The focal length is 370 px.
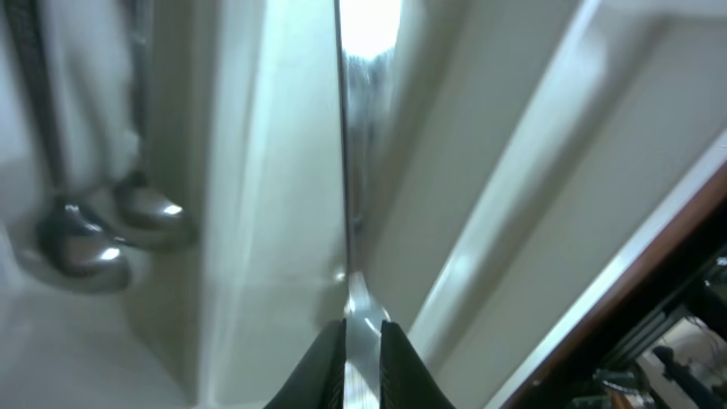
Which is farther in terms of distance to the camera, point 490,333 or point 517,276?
point 490,333

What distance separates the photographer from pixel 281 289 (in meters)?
0.223

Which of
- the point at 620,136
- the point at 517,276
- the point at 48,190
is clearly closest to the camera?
the point at 48,190

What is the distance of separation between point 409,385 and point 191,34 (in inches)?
5.35

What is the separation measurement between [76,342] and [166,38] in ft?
0.548

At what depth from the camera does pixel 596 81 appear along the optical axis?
0.188 metres

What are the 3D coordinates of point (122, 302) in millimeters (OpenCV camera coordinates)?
(-128, 54, 197)

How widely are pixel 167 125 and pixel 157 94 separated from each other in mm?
13

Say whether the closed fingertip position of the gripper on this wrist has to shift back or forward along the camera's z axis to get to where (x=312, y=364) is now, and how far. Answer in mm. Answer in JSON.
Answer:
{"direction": "back", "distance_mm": 26}

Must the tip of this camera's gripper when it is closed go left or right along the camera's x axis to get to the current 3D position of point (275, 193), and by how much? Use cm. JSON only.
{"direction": "left", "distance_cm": 4.2}

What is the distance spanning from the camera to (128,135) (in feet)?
0.489

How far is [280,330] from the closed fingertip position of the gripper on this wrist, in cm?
15.3

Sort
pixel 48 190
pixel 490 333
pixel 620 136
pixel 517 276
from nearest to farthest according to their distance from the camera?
pixel 48 190 → pixel 620 136 → pixel 517 276 → pixel 490 333

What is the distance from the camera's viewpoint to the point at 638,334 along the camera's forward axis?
33.4cm

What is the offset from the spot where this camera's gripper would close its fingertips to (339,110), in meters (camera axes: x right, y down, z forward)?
(-0.009, -0.076, 0.070)

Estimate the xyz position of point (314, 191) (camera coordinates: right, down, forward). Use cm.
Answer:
(-2.4, -0.6, 18.9)

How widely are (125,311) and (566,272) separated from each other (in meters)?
0.265

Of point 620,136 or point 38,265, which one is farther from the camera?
point 620,136

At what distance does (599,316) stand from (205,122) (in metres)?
0.353

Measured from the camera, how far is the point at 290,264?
0.214 meters

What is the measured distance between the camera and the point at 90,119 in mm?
141

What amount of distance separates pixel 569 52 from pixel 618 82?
0.136ft

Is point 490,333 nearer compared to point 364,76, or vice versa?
point 364,76

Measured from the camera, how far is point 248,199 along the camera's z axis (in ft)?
0.596

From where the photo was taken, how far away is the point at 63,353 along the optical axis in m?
0.188

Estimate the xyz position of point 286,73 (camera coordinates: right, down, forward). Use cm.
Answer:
(-3.0, -5.3, 15.0)

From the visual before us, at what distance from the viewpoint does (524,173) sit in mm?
213
